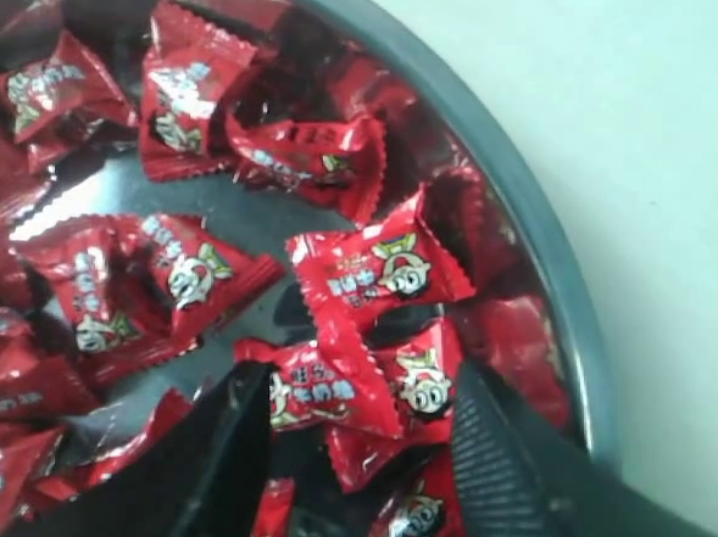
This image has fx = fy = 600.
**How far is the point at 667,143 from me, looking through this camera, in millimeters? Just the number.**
169

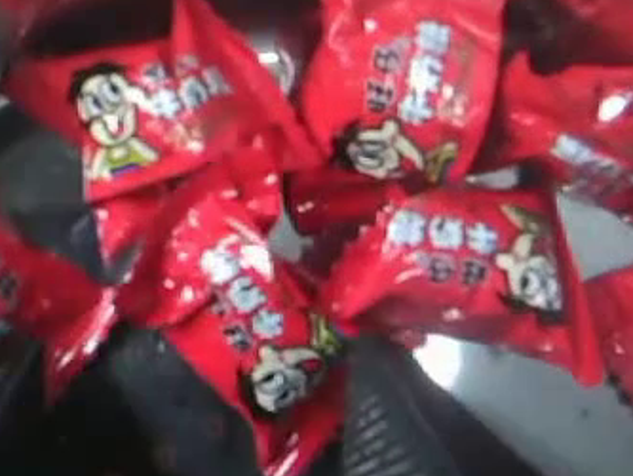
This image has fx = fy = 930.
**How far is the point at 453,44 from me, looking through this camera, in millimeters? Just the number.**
123

